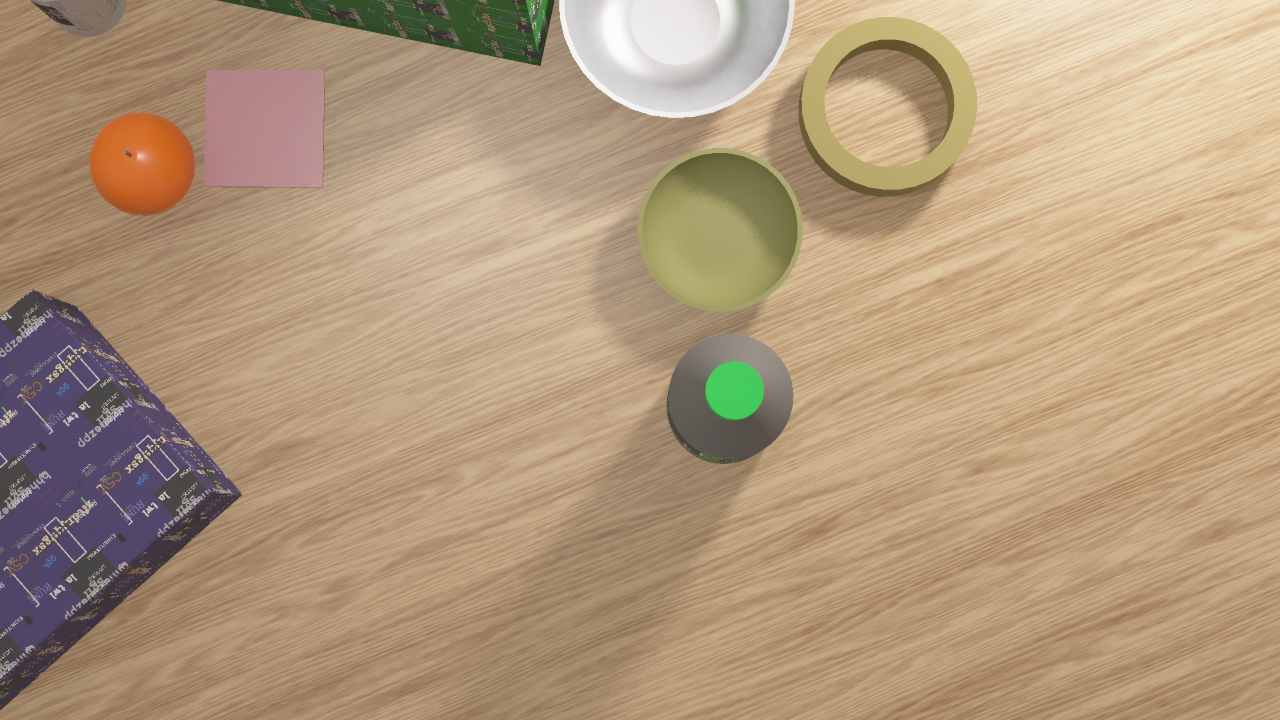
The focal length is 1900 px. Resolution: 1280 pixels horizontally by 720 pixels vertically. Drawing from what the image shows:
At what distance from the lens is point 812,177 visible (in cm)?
112.9

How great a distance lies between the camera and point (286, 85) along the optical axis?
3.714 feet

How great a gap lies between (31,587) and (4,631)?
0.03 metres

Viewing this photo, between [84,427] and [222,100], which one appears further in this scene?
[222,100]

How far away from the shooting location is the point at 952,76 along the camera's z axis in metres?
1.11

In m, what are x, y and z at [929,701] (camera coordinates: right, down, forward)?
(0.168, 0.198, 1.102)

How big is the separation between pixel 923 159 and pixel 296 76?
375 millimetres

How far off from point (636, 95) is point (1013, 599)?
368 mm

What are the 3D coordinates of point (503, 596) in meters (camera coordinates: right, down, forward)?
(-0.080, 0.138, 1.108)

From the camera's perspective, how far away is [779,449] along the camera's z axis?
1.11 m

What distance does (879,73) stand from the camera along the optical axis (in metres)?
1.13

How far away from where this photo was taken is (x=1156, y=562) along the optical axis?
3.638ft

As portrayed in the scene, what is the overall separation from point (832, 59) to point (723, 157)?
0.282ft

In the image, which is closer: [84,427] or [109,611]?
[84,427]

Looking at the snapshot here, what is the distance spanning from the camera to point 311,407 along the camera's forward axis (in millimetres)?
1117

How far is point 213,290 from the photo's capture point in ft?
3.69
